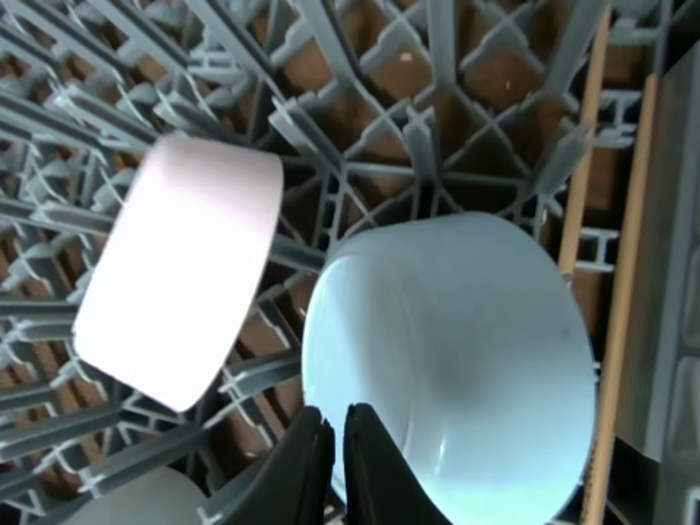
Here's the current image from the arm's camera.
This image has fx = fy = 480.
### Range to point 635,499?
approximately 18.9 centimeters

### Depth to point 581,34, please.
approximately 19.3 centimeters

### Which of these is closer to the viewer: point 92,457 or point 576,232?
point 576,232

